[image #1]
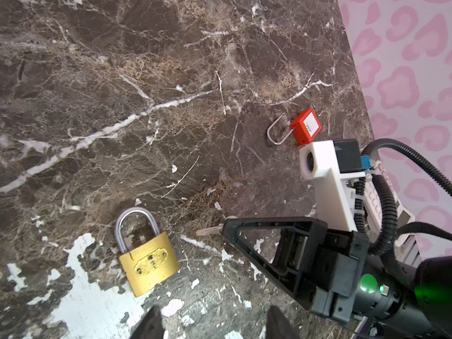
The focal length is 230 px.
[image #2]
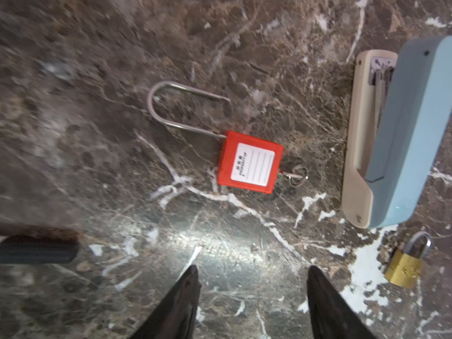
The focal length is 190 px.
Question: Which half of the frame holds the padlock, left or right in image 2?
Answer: right

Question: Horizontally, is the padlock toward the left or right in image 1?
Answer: left

